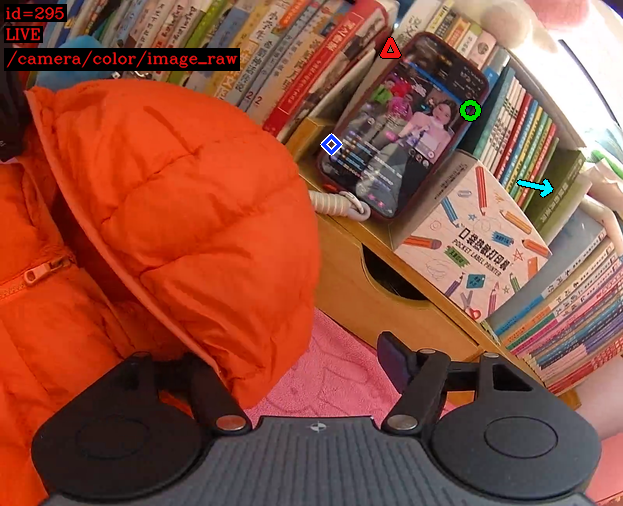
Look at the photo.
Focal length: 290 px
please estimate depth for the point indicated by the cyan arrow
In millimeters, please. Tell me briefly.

225 mm, roughly.

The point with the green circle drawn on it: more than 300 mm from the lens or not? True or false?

false

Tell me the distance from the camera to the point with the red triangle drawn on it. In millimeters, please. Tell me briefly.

196 mm.

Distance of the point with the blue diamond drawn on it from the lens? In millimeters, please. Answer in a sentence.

I'd say 202 mm.

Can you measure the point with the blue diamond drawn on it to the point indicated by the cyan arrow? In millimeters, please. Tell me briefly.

Close to 233 mm.

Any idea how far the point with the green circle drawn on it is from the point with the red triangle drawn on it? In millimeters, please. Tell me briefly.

About 89 mm.

